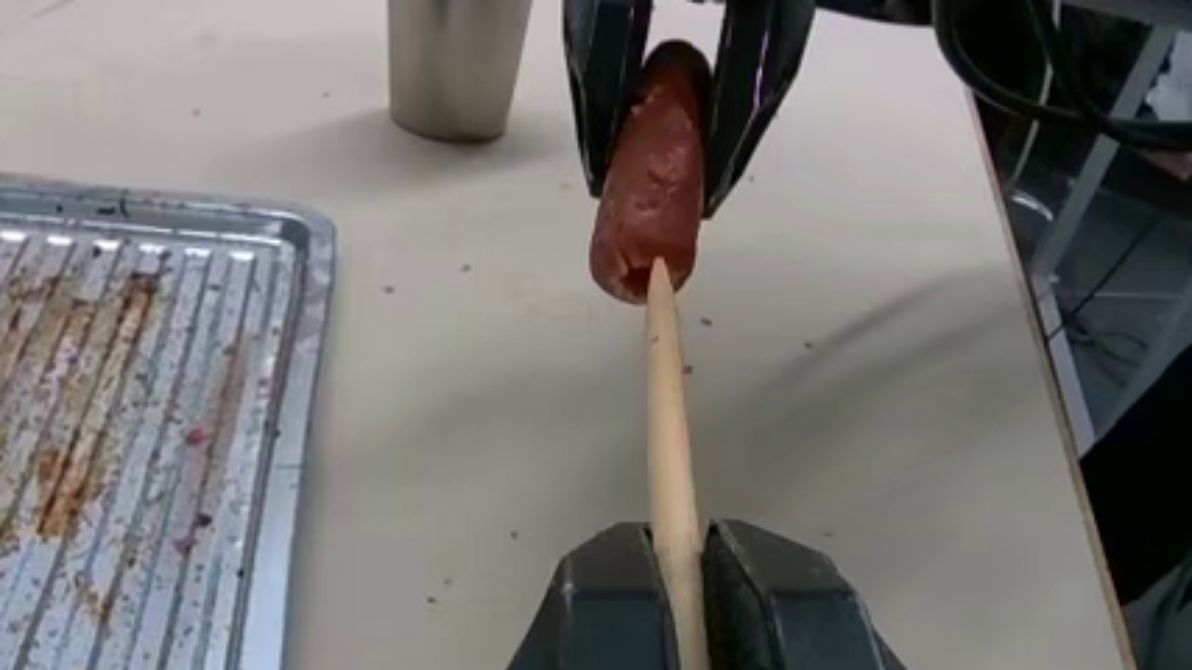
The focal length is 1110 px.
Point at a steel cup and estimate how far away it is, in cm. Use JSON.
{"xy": [464, 4], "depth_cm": 39.5}
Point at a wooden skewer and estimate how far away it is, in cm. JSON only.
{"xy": [665, 436], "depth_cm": 11.8}
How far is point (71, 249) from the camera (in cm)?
31.2
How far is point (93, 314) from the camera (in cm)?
29.0
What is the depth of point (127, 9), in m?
0.48
